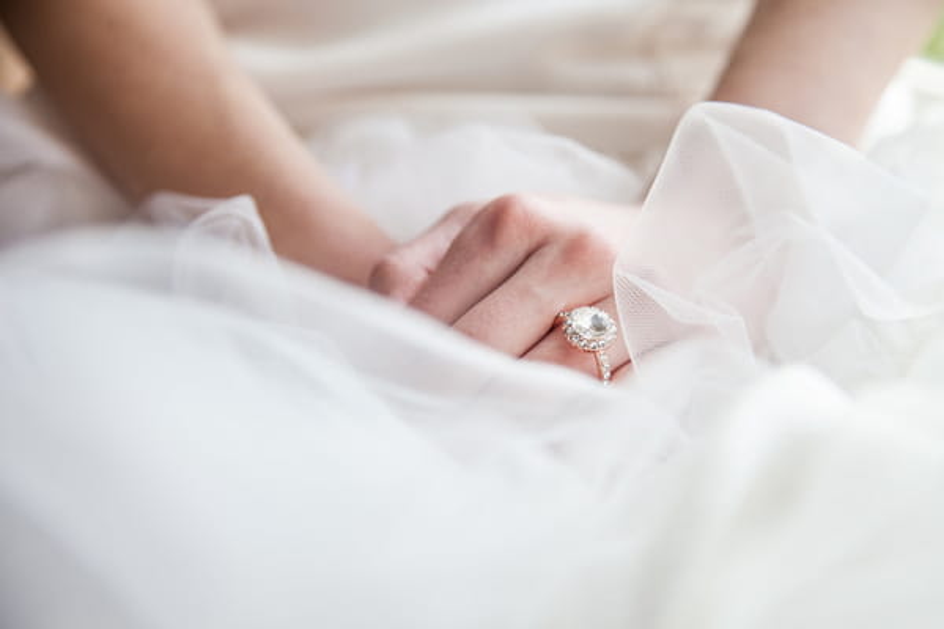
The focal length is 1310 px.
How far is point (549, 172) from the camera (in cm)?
40.3
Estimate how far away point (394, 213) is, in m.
0.407
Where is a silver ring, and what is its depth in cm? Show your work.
Location: (590, 335)
Opposite edges: (576, 308), (612, 375)
Size in the image = sqrt((612 - 576)**2 + (375 - 308)**2) = 76 px
True size ~ 1.9 cm
Depth = focal length * true size / size in the image = 1310 * 1.9 / 76 = 32.8 cm
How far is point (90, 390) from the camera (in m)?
0.271
